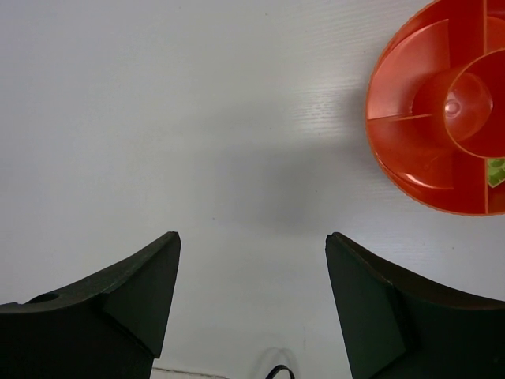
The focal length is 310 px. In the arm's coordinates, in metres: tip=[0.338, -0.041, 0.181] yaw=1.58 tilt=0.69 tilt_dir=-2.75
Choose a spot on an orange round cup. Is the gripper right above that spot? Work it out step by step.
Orange round cup: at (435, 99)
Where the gripper would land: (307, 173)
Error right in the picture ≈ 0.094 m
Error up in the picture ≈ 0.069 m
Picture right, in the arm's axes = (cos(yaw), sin(yaw)) = (cos(1.58), sin(1.58)) = (-0.009, 1.000)
Picture up, in the arm's axes = (-sin(yaw), cos(yaw)) = (-1.000, -0.009)
Move = error right × picture right + error up × picture up = 0.094 × (-0.009, 1.000) + 0.069 × (-1.000, -0.009) = (-0.070, 0.093) m
New position = tip + move = (0.338, -0.041) + (-0.070, 0.093) = (0.268, 0.052) m
Distance to move = √((-0.070)² + 0.093²) = 0.116 m
Lined up (within 0.02 m)? 0.116 ≥ 0.02, so no
